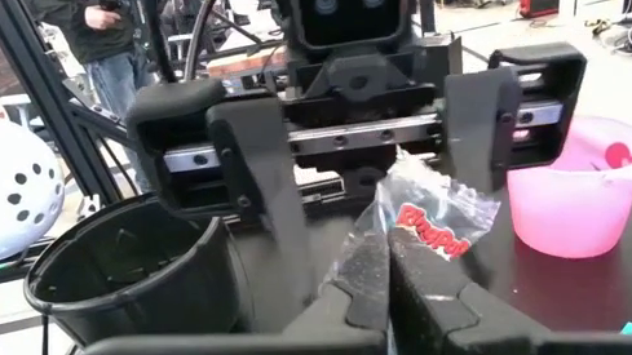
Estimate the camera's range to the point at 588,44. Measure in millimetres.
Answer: 3540 mm from the camera.
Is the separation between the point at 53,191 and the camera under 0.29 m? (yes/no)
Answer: Yes.
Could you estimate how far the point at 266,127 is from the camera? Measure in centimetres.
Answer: Depth: 15.6 cm.
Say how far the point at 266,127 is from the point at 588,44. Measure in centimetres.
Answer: My estimate is 432.7 cm.
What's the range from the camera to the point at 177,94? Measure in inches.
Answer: That's 6.5 in.
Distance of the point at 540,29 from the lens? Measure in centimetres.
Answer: Depth: 407.2 cm.
